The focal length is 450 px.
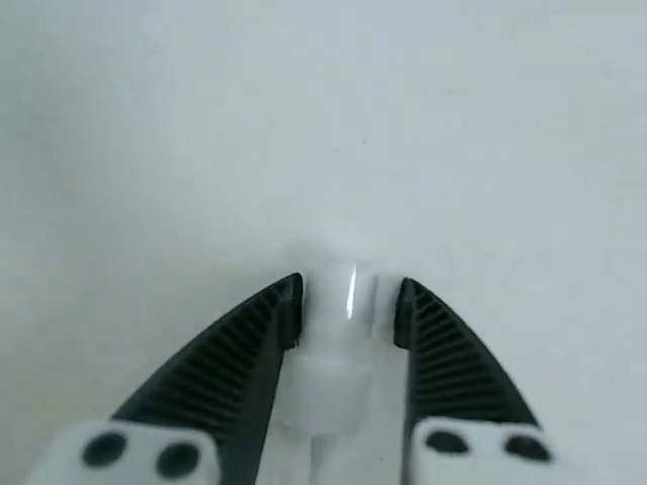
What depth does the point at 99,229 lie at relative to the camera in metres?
0.153

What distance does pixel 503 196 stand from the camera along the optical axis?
15.1 cm

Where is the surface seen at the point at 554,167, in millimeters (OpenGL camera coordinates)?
(73, 25, -151)

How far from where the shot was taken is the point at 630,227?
0.492ft

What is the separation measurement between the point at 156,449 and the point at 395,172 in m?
0.108

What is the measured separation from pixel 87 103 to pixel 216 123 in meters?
0.044

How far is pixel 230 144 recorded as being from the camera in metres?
0.152

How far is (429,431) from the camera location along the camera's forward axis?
8.0 cm

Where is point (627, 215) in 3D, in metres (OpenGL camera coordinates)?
(0.097, 0.009, -0.150)

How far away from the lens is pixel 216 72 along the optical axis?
0.498 ft

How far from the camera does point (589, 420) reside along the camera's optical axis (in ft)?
0.498

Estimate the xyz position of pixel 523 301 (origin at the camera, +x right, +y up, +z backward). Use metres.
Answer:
(0.063, -0.019, -0.151)

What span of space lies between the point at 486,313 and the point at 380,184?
5.6cm

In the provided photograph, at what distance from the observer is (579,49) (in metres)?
0.150

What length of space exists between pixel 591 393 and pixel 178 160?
0.517ft

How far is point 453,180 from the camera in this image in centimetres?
15.1

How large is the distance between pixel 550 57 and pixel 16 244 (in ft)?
0.614

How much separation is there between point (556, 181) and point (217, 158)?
11.2cm
